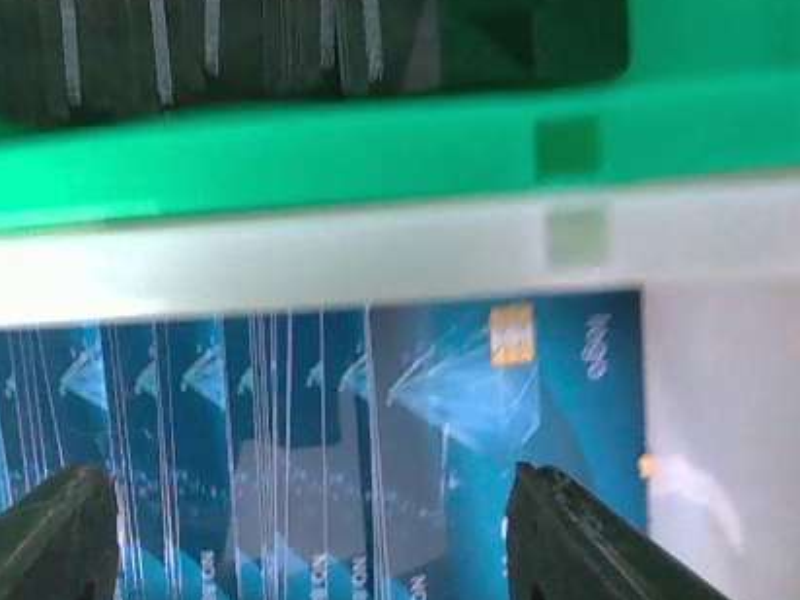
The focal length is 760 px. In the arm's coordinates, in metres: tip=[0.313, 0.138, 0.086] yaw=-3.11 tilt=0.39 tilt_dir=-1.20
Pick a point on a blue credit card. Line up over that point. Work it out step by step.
Blue credit card: at (189, 347)
Going straight down, the gripper lands at: (350, 392)
Offset right in the picture ~ -0.032 m
Offset up in the picture ~ 0.008 m
Picture right, in the arm's axes = (cos(yaw), sin(yaw)) = (cos(-3.11), sin(-3.11)) = (-1.000, -0.032)
Picture up, in the arm's axes = (-sin(yaw), cos(yaw)) = (0.032, -1.000)
Move = offset right * picture right + offset up * picture up = -0.032 * (-1.000, -0.032) + 0.008 * (0.032, -1.000) = (0.032, -0.007) m
Goal = tip + move = (0.313, 0.138) + (0.032, -0.007) = (0.345, 0.131) m
Length of the move = sqrt(0.032**2 + (-0.007)**2) = 0.033 m
Already lined up (within 0.02 m)? 0.033 >= 0.02, so no
